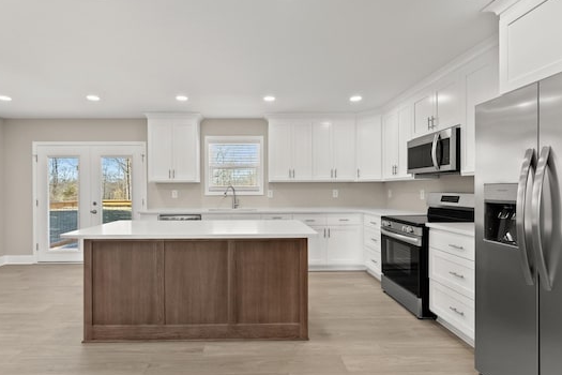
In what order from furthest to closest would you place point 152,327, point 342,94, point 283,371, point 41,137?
point 41,137 → point 342,94 → point 152,327 → point 283,371

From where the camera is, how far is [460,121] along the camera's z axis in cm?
316

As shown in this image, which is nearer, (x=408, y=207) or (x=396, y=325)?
(x=396, y=325)

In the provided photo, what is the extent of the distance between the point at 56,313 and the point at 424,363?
337cm

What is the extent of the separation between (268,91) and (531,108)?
2830 millimetres

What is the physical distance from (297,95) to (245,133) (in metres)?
1.49

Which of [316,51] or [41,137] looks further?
[41,137]

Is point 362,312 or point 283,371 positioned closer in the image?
point 283,371

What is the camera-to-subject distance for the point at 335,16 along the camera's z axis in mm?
2340

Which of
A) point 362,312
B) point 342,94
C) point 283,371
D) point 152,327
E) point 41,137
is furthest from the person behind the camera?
point 41,137

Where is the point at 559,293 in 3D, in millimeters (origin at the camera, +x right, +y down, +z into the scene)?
(1290, 491, 1581)

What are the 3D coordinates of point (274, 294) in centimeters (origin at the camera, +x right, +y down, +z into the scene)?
(-6, 90, 270)

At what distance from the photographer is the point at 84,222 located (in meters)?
5.20

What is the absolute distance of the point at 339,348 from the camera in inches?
100

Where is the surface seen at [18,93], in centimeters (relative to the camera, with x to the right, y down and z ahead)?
(-337, -120, 390)

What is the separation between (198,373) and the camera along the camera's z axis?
2.13 meters

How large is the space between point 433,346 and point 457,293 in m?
0.48

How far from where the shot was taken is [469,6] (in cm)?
229

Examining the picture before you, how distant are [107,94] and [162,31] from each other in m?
2.02

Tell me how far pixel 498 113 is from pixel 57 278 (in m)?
5.32

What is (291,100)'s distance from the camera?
4.46 meters

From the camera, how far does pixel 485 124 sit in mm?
2046

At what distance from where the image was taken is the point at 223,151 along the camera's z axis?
17.8 ft
